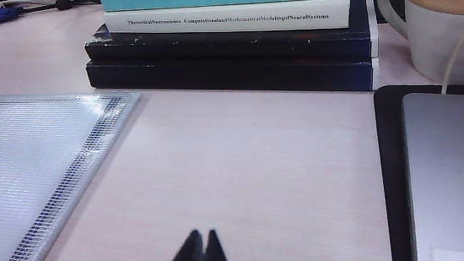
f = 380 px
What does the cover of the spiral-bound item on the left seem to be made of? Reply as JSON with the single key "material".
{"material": "plastic"}

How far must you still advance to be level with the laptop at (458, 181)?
About 10.5 cm, forward only.

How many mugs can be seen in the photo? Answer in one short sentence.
There is one mug in the photo.

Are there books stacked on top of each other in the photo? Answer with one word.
Yes

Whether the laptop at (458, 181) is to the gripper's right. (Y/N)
Y

